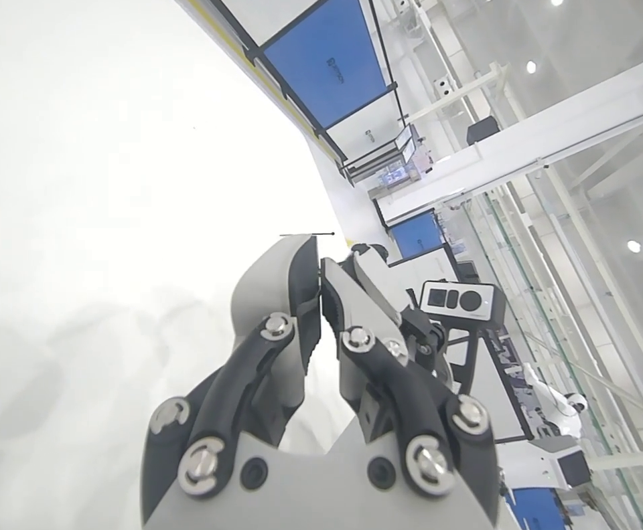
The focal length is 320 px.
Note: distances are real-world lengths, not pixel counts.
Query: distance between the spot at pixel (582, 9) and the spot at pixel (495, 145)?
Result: 1.42 m
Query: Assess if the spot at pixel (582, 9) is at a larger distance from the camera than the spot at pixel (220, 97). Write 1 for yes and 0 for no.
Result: 1
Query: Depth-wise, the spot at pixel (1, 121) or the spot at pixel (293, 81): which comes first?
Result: The spot at pixel (1, 121)
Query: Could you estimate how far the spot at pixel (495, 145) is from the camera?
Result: 3.52 m
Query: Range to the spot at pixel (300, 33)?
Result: 2.17 m
